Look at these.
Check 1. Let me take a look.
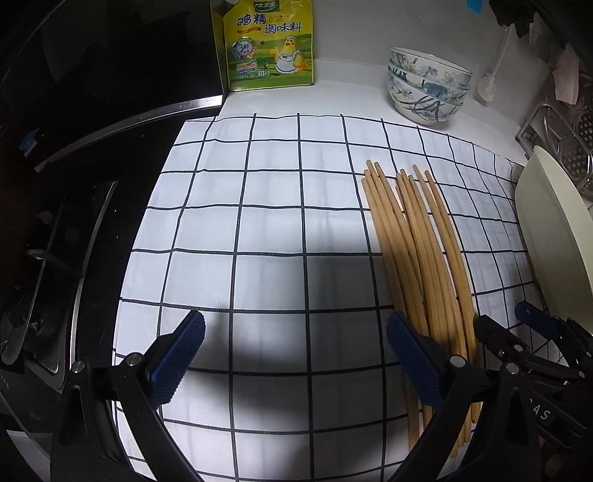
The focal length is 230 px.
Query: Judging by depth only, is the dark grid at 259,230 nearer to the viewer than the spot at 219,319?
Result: No
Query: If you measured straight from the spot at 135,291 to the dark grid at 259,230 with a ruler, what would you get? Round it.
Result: 10 centimeters
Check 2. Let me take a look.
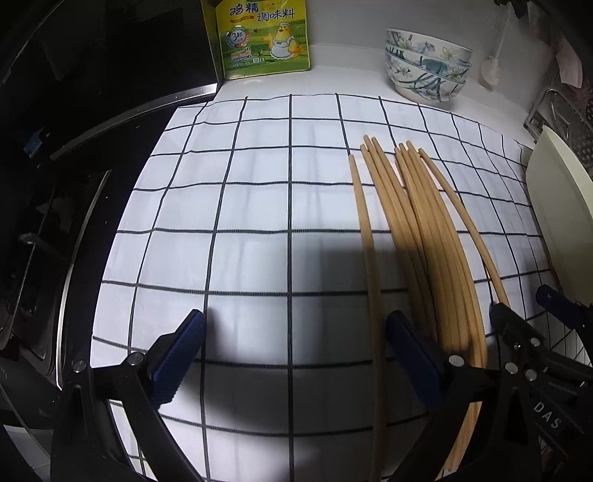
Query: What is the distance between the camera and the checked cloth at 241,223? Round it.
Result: 14 centimeters
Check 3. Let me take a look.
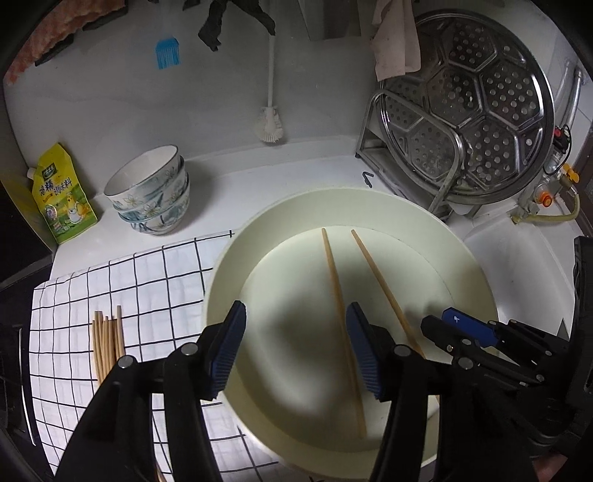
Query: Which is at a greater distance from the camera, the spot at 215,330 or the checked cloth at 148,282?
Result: The checked cloth at 148,282
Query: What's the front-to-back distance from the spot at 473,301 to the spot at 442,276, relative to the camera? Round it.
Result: 5 centimeters
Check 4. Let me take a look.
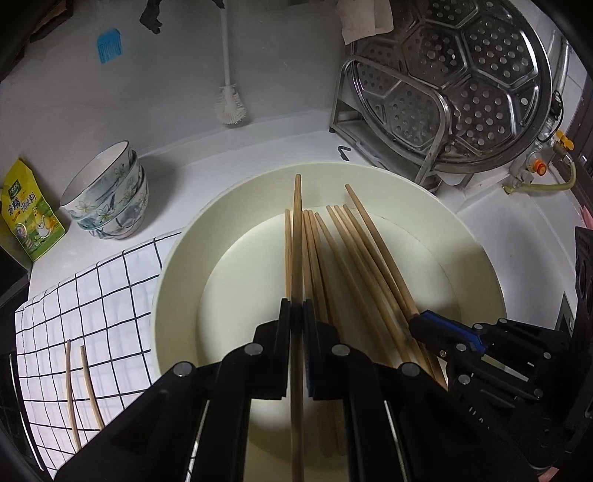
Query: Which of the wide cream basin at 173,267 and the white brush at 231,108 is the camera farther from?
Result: The white brush
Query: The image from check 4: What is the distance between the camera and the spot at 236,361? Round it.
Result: 7 centimeters
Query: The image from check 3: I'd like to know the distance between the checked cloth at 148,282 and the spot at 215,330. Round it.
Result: 21 centimeters
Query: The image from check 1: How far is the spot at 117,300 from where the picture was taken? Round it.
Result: 13 centimeters
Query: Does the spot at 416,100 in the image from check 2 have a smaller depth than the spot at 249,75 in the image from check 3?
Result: Yes
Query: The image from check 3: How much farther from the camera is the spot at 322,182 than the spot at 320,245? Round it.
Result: 11 centimeters
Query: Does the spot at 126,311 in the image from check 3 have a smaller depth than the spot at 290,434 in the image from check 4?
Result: No
